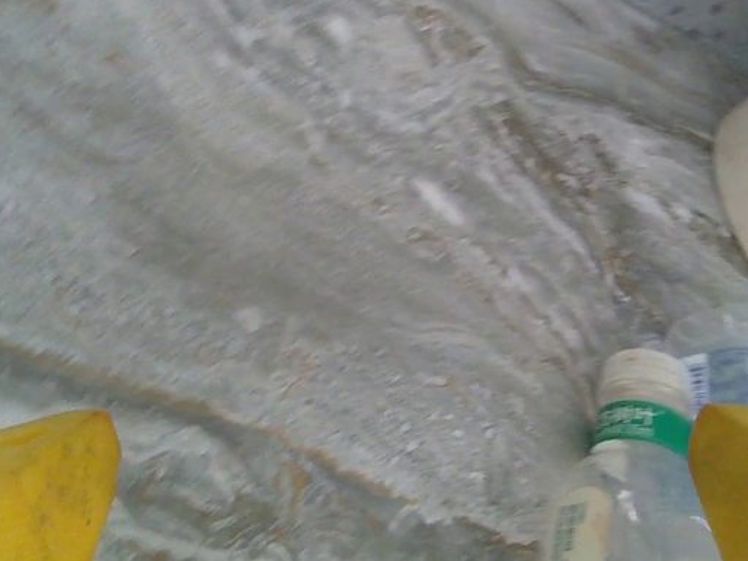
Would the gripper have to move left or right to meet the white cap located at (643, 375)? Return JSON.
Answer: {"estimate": "right"}
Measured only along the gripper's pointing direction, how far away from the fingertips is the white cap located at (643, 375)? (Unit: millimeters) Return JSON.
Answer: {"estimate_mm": 132}
